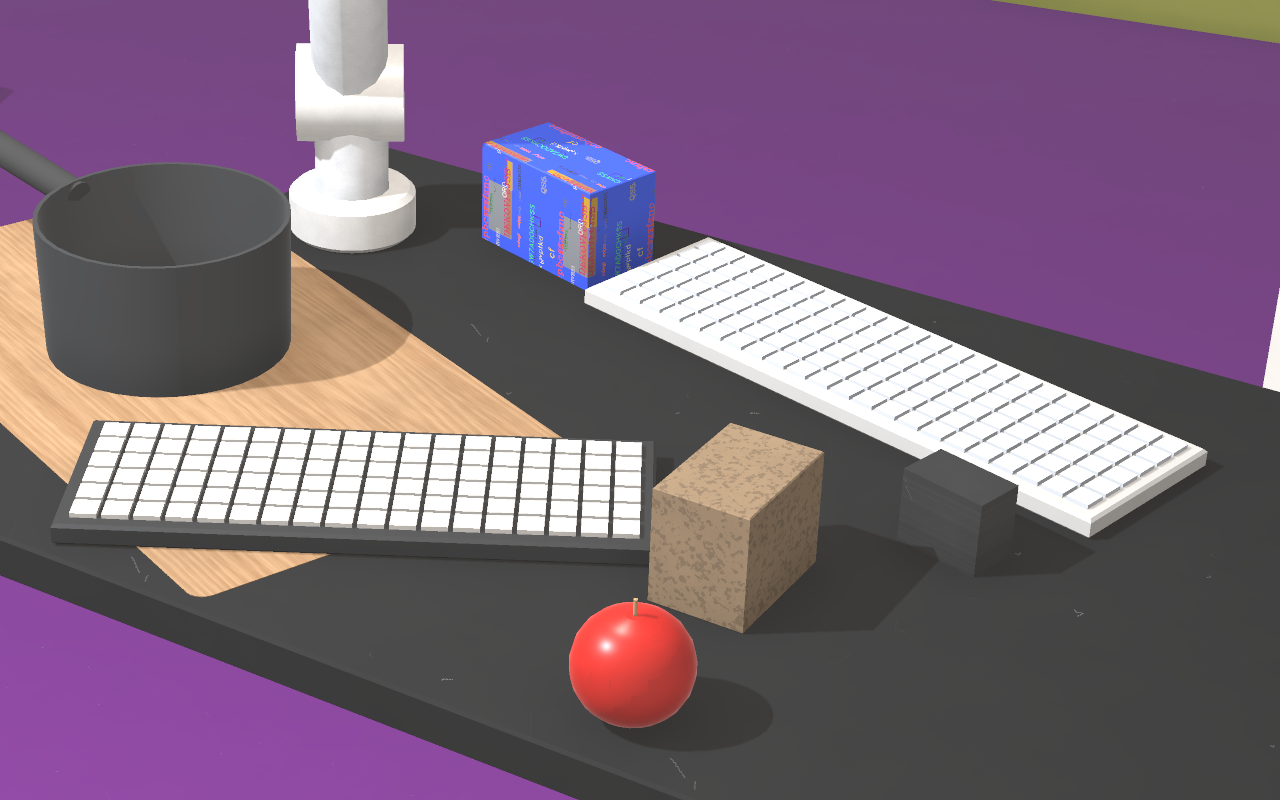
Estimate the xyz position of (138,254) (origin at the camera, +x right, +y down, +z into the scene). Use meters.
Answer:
(-0.353, -0.102, 1.831)

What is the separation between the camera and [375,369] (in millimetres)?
1754

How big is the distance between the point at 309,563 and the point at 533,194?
0.437 m

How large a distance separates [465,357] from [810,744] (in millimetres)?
482

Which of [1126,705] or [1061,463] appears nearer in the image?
[1126,705]

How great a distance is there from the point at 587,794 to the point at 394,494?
27.6cm

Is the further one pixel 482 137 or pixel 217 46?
pixel 217 46

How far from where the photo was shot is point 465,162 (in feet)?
13.416

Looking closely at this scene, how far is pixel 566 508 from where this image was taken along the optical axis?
157.1cm

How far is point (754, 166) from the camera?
411.7 cm

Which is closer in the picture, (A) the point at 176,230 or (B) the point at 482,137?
(A) the point at 176,230

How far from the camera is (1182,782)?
4.530 feet

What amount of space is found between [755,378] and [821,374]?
0.047 metres

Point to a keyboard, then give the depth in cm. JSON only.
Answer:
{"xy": [900, 382], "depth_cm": 173.0}

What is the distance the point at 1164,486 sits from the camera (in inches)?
64.76

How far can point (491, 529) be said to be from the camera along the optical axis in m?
1.547

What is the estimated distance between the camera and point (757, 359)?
175.8 cm

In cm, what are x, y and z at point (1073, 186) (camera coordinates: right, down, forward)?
(68.2, -33.6, 409.4)
